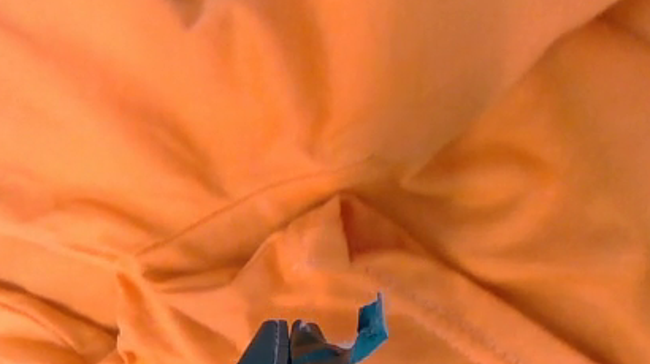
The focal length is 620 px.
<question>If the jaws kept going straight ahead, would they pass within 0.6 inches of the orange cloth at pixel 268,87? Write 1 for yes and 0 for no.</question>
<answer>0</answer>
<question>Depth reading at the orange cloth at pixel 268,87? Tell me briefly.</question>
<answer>I'd estimate 6.6 inches.</answer>
